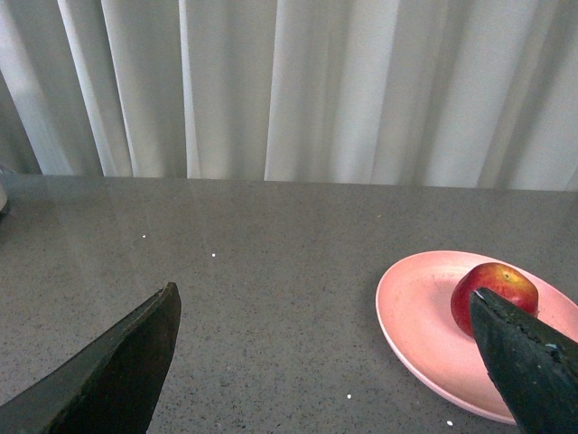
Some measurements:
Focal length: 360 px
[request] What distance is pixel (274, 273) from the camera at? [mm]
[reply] 478 mm
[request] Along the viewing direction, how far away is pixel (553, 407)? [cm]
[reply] 7.2 cm
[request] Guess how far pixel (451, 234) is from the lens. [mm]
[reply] 560 mm
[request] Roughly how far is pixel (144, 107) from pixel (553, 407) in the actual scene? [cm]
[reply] 69.8 cm
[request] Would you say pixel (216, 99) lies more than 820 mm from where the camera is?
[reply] no
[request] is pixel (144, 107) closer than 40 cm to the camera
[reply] no
